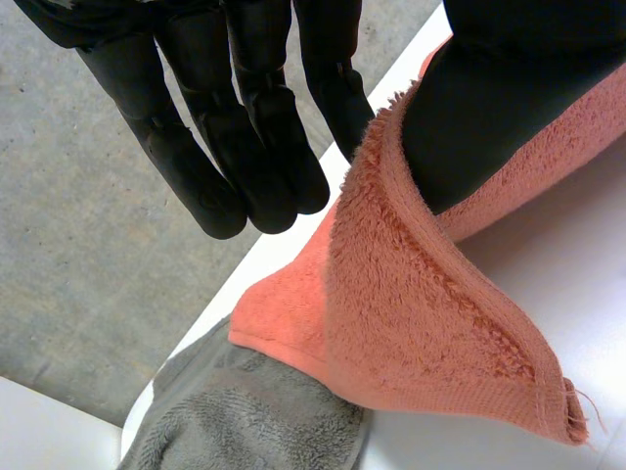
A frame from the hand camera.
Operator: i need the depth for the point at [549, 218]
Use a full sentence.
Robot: Looking through the camera, the point at [549, 218] is about 235 mm away.
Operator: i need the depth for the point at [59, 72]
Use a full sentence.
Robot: Looking through the camera, the point at [59, 72] is about 502 mm away.
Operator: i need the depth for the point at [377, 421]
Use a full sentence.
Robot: Looking through the camera, the point at [377, 421] is about 241 mm away.
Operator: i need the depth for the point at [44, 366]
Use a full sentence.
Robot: Looking through the camera, the point at [44, 366] is about 548 mm away.
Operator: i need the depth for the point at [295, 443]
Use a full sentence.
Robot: Looking through the camera, the point at [295, 443] is about 220 mm away.
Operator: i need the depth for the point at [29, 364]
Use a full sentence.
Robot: Looking through the camera, the point at [29, 364] is about 540 mm away.
